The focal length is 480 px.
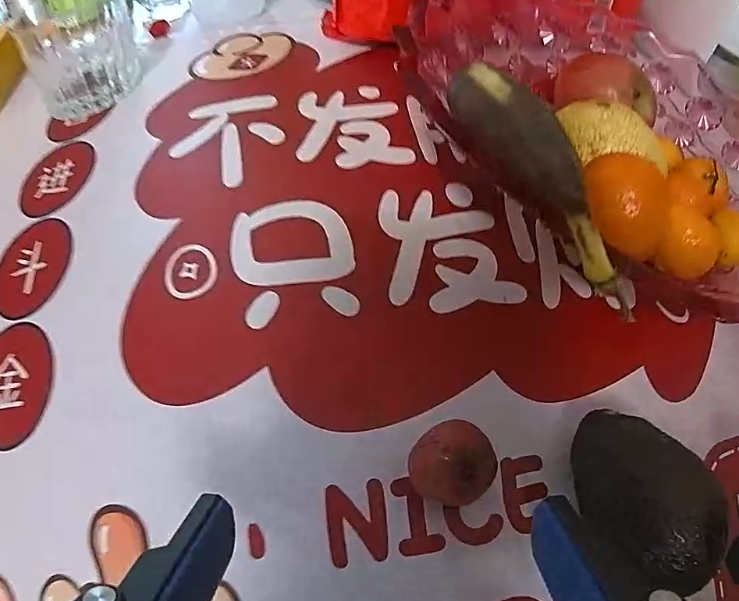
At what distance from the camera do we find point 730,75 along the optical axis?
32.1 centimetres

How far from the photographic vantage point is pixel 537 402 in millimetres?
196

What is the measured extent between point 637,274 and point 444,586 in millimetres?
134

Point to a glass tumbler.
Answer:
(79,49)

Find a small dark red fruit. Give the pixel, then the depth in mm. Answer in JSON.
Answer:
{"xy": [452, 460], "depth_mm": 154}

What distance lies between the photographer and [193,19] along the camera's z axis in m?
0.342

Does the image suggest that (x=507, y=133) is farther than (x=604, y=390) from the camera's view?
No

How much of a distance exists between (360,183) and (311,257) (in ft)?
0.179

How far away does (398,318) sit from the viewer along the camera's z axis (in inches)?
8.28

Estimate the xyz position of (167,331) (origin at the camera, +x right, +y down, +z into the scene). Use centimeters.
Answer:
(-8.9, 1.1, 20.0)

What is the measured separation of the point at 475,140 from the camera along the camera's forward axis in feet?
0.516

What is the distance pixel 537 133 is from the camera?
136 millimetres

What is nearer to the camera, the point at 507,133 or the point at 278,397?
the point at 507,133

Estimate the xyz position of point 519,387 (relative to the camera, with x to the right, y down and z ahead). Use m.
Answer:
(0.065, 0.036, 0.198)

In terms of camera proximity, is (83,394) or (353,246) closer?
(83,394)

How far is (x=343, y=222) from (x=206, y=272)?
0.070 meters

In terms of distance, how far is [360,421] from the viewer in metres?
0.186

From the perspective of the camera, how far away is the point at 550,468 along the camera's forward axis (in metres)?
0.181

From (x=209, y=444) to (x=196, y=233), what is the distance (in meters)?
0.106
